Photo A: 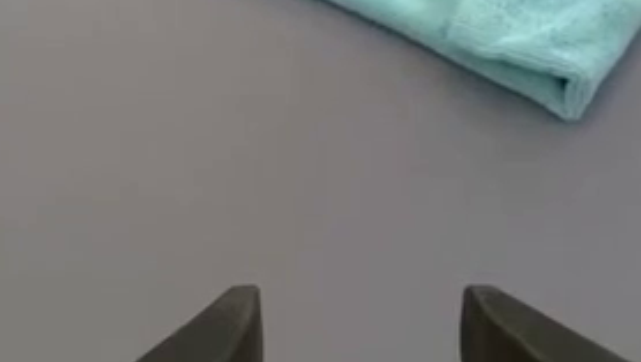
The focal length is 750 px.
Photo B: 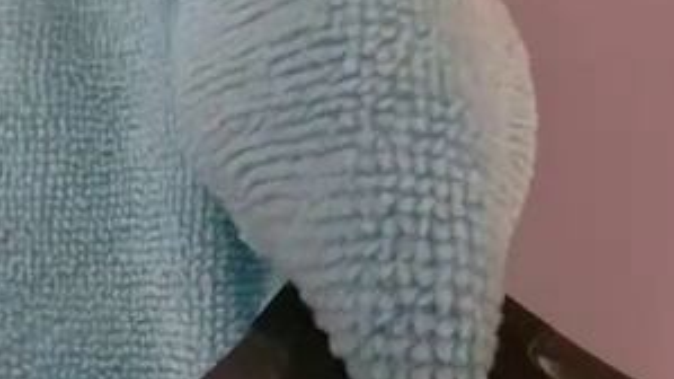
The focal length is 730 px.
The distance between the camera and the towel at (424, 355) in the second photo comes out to 72 millimeters.
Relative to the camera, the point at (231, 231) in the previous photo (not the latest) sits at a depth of 298 millimeters.
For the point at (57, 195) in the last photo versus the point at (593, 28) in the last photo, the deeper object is the point at (593, 28) in the last photo.
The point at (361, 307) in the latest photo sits 75 millimeters from the camera.
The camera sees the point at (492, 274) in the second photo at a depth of 79 millimeters.
